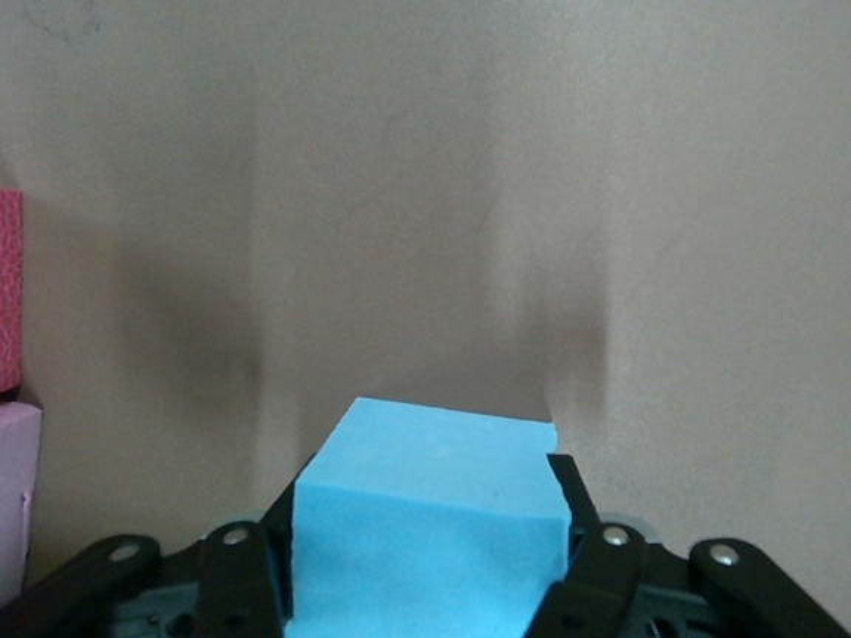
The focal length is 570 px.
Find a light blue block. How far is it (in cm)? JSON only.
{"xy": [432, 519], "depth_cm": 11.4}
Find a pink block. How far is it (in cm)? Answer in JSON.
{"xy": [11, 198], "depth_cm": 16.5}
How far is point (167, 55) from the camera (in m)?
0.17
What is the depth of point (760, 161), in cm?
16.9
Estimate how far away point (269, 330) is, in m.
0.17
